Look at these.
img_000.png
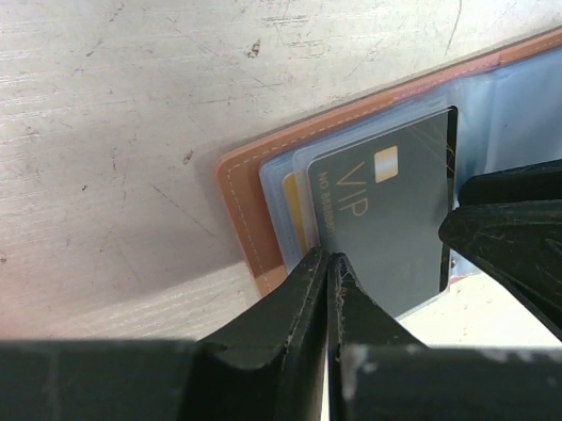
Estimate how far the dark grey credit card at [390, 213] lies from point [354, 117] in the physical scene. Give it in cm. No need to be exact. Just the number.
4

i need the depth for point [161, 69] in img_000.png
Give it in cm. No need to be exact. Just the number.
12

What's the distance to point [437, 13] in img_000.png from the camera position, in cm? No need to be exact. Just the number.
13

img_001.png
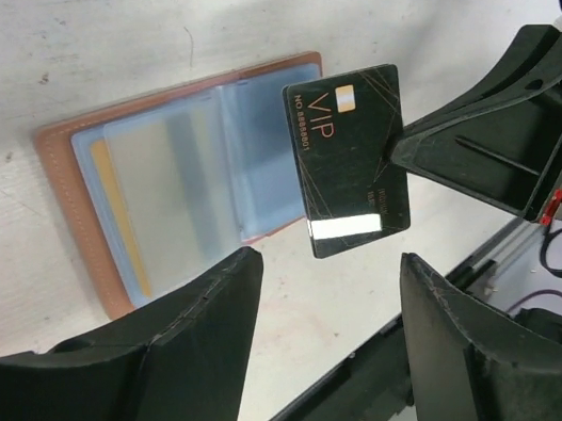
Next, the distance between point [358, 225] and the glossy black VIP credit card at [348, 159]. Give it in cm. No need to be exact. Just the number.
3

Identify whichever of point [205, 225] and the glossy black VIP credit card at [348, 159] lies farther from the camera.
point [205, 225]

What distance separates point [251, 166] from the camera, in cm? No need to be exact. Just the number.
27

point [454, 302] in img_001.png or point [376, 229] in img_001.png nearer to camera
point [454, 302] in img_001.png

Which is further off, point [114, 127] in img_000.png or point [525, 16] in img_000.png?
point [525, 16] in img_000.png

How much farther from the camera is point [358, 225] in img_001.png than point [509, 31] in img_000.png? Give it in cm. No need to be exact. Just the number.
8

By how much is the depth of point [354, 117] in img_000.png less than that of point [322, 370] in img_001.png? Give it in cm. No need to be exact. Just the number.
27

